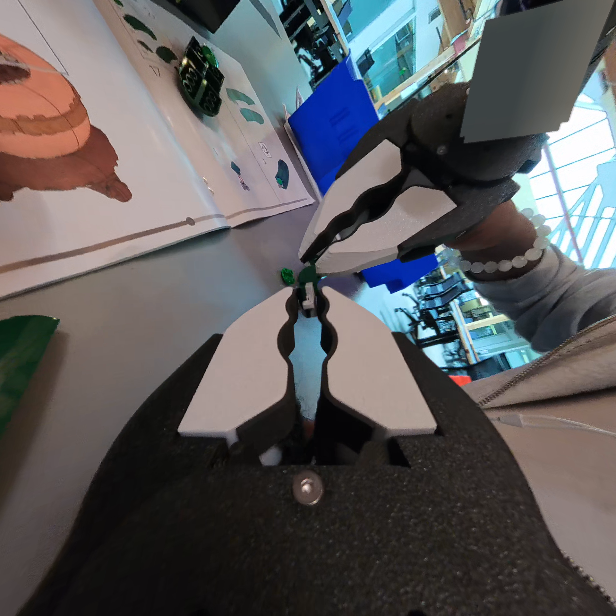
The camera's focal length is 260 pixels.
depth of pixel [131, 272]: 0.113 m
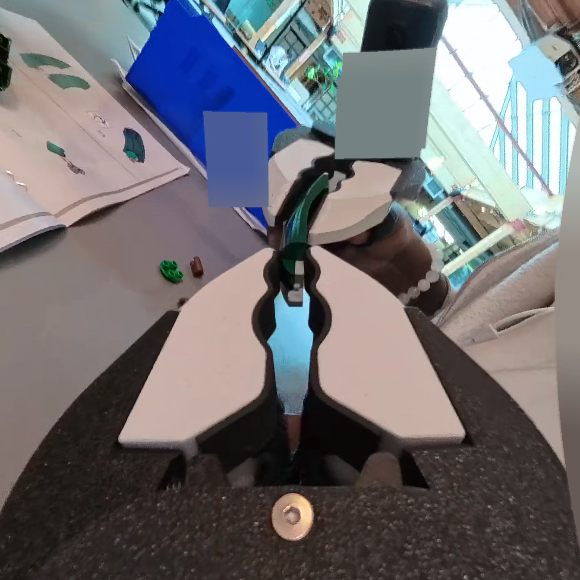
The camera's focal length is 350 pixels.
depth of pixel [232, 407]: 0.070 m
